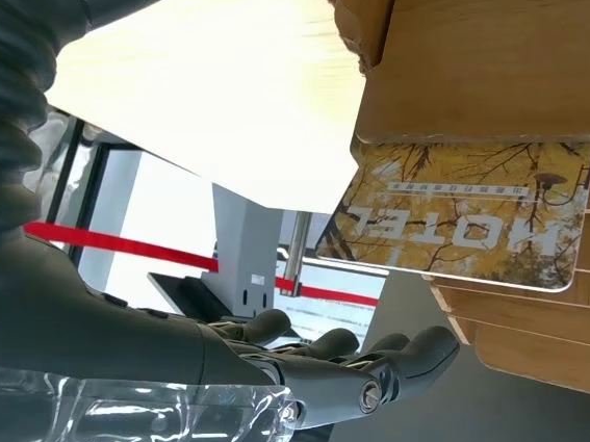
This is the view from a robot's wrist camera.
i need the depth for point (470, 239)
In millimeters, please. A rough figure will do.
93 millimeters
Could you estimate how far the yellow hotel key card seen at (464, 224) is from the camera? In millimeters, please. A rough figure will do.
96 millimeters
